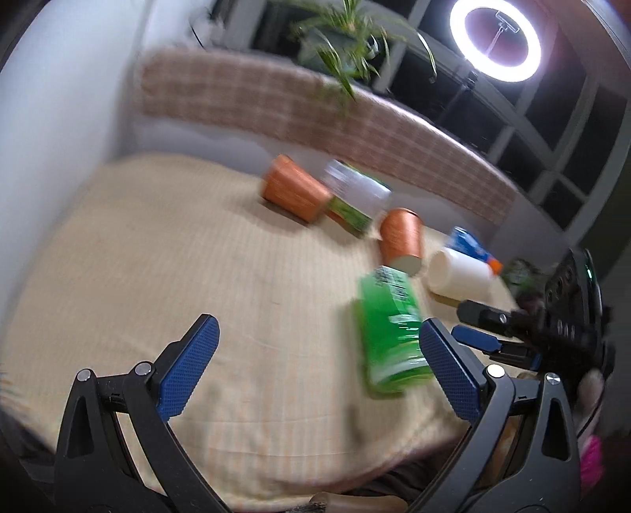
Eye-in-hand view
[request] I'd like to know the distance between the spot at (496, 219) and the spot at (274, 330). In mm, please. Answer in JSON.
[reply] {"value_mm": 662}
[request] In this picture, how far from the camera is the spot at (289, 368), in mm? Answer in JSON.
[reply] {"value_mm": 192}
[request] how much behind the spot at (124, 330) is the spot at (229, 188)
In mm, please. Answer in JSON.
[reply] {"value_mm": 193}
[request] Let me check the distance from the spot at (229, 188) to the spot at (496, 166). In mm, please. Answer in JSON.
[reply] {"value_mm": 1654}
